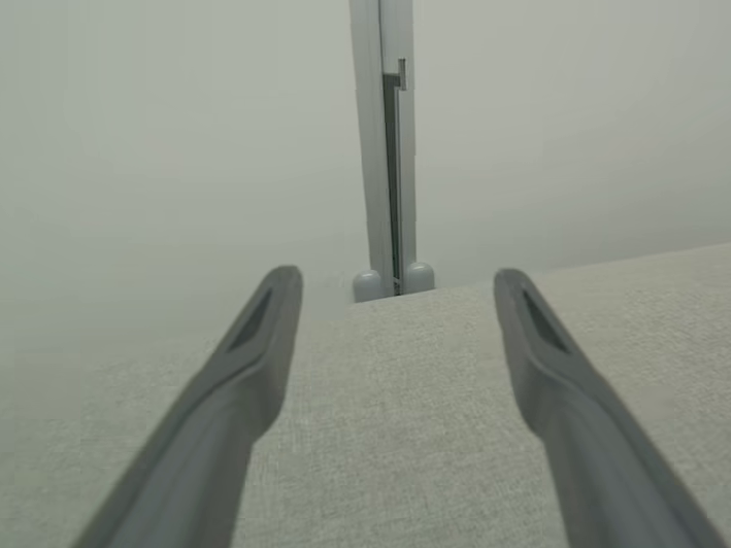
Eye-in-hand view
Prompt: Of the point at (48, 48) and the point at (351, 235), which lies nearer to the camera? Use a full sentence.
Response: Of the point at (48, 48) and the point at (351, 235), the camera is closer to the point at (48, 48).

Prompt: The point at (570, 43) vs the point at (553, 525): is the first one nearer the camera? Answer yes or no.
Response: no

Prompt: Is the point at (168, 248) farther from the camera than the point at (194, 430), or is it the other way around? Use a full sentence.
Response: Out of the point at (168, 248) and the point at (194, 430), the one further from the camera is the point at (168, 248).

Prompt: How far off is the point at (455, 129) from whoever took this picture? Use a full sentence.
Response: In this image, the depth of the point at (455, 129) is roughly 0.597 m.

